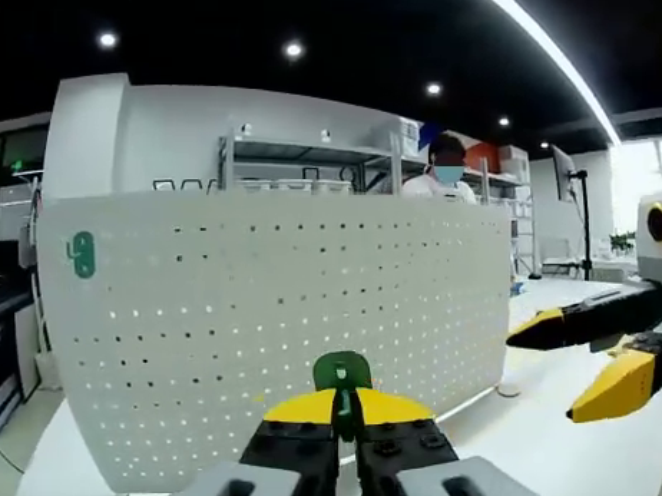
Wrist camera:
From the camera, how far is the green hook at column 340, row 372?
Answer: 12.3 cm
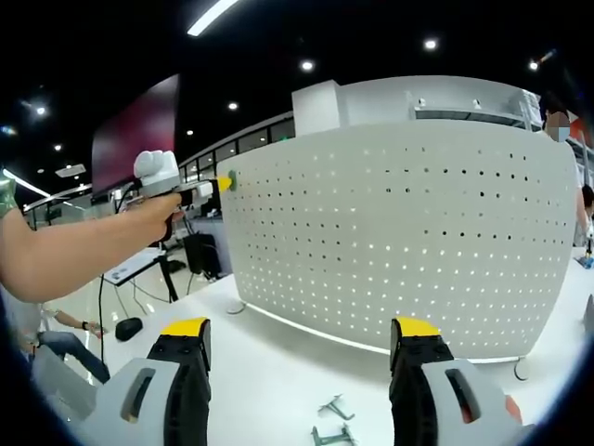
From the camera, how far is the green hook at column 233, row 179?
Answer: 39.6 cm
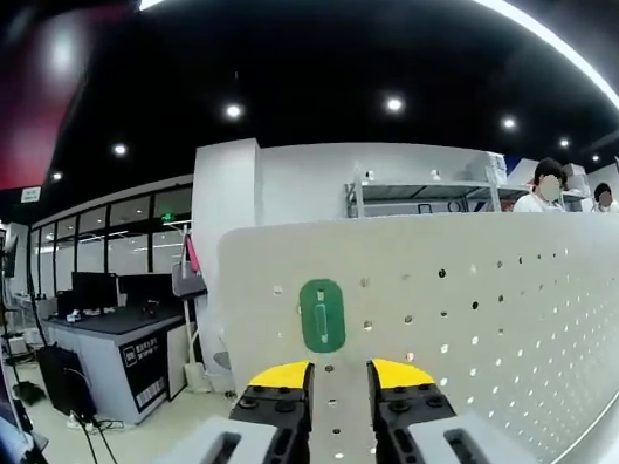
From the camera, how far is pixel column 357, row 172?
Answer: 203.2 cm
